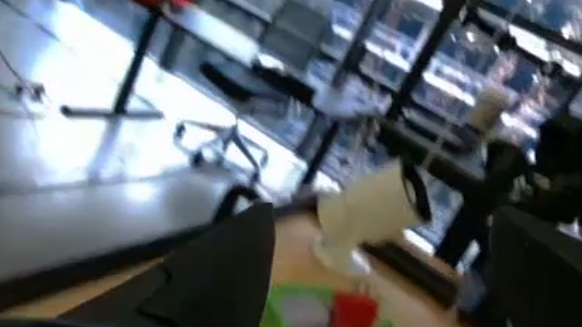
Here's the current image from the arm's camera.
The spot at <239, 125> closer than 8 m to the lens?
Yes.

The spot at <56, 65> vs the spot at <225, 75>: is the first one farther from the camera?
Yes.

Compute the norm of the vector from the spot at <225, 75> to the spot at <86, 69>. Use m.
1.29

Depth check: is the spot at <23, 96> in front of the spot at <86, 69> from the camera's point of view?
Yes.

Please report the distance between the lens and the spot at <53, 159>. Use m.
2.39

quick q: the spot at <357, 111> under 6 m from the cam?
Yes.

Now find how far the spot at <23, 96> is from the spot at <56, 65>. Use m.
0.71

